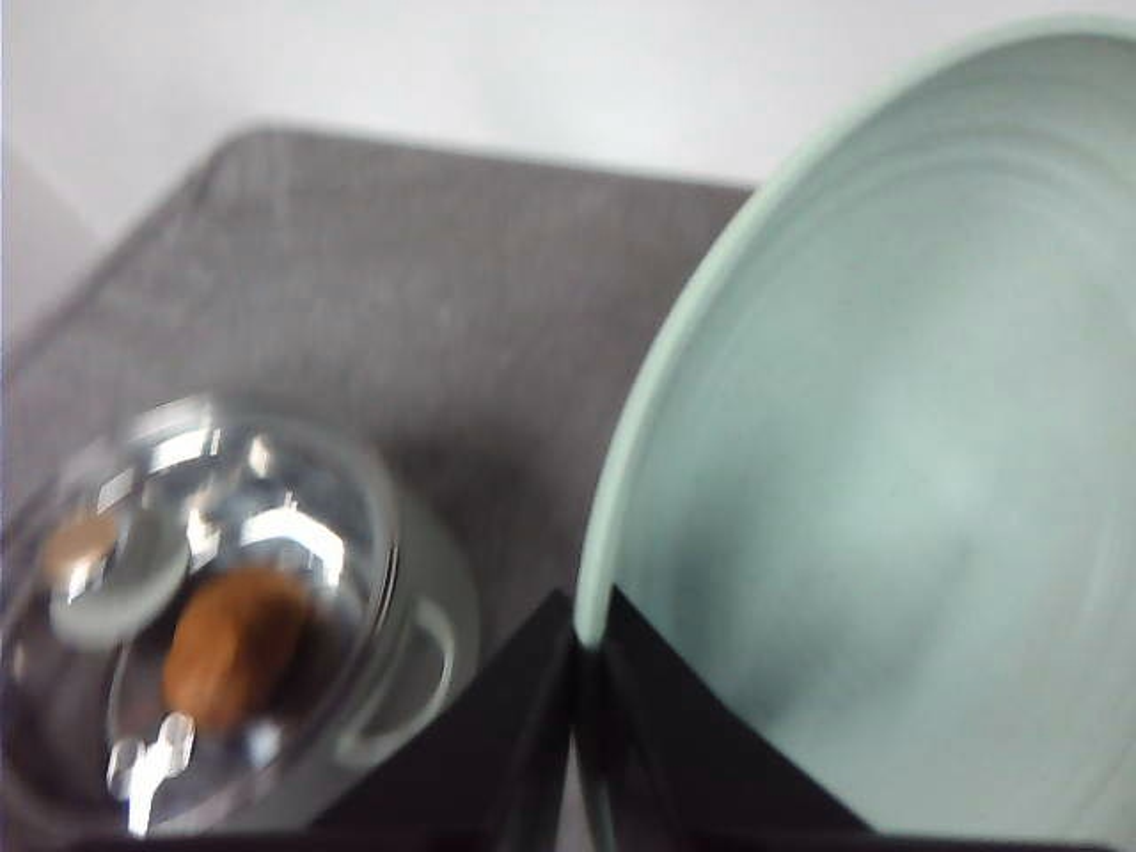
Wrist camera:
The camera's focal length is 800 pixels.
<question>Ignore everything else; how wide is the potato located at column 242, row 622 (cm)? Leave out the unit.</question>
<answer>6.2</answer>
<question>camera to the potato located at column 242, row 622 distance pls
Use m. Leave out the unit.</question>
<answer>0.419</answer>
